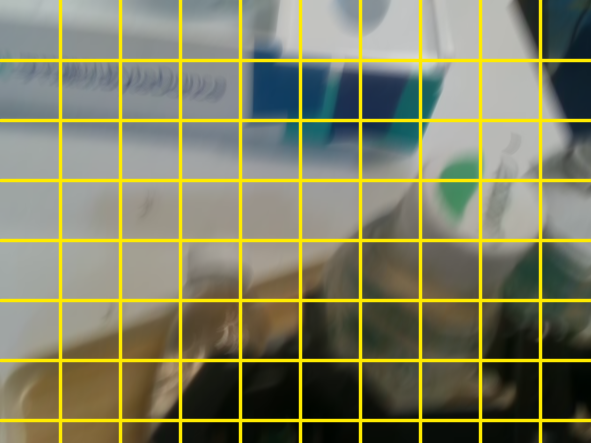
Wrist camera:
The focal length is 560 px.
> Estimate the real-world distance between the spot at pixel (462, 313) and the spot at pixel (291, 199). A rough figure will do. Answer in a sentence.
As the crow flies, the spot at pixel (462, 313) to the spot at pixel (291, 199) is 23cm.
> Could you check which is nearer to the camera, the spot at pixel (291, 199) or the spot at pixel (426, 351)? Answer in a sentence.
Out of the spot at pixel (291, 199) and the spot at pixel (426, 351), closest to the camera is the spot at pixel (426, 351).
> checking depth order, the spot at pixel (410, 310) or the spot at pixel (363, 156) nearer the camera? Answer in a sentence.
Comparing the spot at pixel (410, 310) and the spot at pixel (363, 156), the smaller distance from the camera belongs to the spot at pixel (410, 310).
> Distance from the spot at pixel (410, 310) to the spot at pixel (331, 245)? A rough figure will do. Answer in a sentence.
The vector from the spot at pixel (331, 245) to the spot at pixel (410, 310) has a length of 21cm.
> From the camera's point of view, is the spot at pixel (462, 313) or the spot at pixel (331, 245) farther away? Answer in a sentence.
Measured from the camera, the farther of the spot at pixel (331, 245) and the spot at pixel (462, 313) is the spot at pixel (331, 245).
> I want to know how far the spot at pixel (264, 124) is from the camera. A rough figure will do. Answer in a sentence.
As far as I can tell, the spot at pixel (264, 124) is 39cm from the camera.
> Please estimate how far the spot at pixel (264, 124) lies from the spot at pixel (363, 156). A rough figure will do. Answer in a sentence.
Going straight from the spot at pixel (264, 124) to the spot at pixel (363, 156) covers 7cm.
